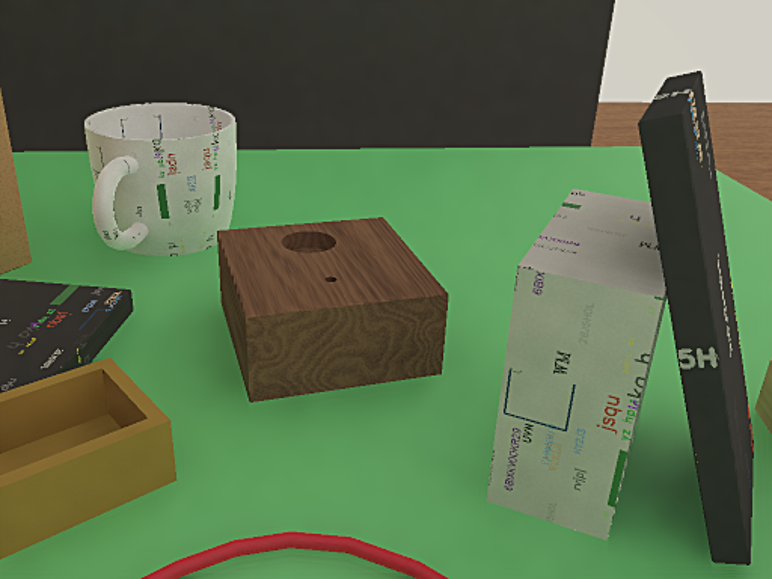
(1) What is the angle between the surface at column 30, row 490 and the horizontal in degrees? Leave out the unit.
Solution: 90
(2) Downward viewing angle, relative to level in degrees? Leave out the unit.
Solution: 27
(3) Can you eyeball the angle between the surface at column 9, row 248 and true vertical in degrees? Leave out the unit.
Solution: 0
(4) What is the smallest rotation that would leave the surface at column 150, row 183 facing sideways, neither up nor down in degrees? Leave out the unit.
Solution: 3
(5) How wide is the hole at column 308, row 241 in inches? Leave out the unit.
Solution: 1
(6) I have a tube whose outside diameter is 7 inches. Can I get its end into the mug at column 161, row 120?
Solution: no
